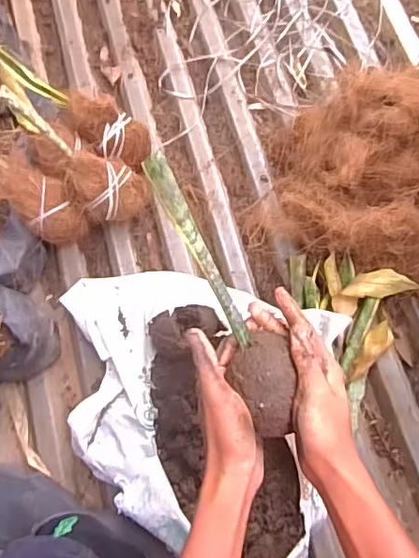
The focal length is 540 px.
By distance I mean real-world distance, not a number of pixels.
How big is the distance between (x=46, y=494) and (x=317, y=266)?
475 mm

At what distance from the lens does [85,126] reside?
0.814 meters

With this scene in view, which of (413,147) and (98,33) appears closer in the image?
(413,147)

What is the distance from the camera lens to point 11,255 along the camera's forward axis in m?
0.773

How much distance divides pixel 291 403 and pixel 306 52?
725mm

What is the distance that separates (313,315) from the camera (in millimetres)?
666

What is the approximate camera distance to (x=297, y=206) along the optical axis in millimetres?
741

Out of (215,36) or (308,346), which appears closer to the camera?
(308,346)

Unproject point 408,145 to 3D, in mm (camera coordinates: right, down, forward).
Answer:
(277, -185, 733)

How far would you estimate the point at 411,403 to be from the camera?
73.3 cm

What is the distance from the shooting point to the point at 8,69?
2.616 ft

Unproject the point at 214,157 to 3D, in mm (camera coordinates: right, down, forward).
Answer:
(10, -203, 902)

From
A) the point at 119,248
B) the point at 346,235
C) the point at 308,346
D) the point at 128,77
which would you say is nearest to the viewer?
the point at 308,346

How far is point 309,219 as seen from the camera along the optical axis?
2.406 feet

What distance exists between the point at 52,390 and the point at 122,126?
414 millimetres

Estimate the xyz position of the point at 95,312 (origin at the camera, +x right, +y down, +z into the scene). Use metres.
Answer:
(-0.162, 0.048, 0.783)

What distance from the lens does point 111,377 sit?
74.7cm

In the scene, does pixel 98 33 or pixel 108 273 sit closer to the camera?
pixel 108 273

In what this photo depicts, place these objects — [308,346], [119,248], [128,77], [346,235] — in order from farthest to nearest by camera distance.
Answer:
[128,77] → [119,248] → [346,235] → [308,346]

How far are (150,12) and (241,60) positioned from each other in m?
0.204

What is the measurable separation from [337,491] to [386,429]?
350mm

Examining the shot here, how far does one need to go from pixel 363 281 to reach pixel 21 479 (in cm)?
54.0

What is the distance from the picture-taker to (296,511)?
66.2 centimetres
